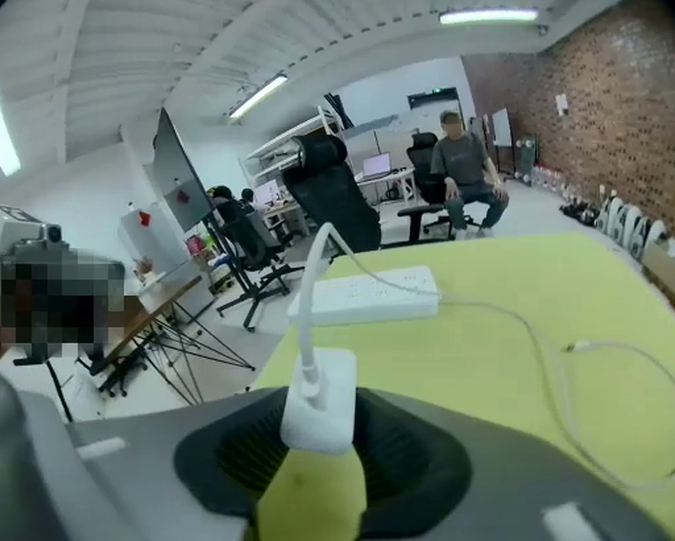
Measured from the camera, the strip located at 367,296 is 27.2 cm away.
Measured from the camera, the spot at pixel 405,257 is 39.5 cm away.
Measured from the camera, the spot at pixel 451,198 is 154.2 cm away.
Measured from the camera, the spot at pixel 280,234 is 193.9 cm away.
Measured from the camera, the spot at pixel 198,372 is 129.6 cm away.
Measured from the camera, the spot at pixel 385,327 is 24.6 cm away.
